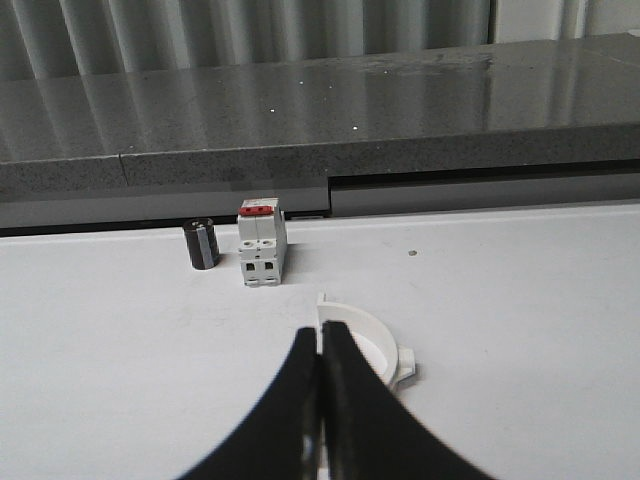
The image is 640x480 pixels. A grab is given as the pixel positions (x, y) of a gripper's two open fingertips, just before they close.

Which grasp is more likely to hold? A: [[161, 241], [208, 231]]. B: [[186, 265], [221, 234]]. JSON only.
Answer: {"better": "B", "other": "misses"}

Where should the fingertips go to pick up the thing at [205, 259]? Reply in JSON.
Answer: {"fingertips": [[178, 254], [227, 244]]}

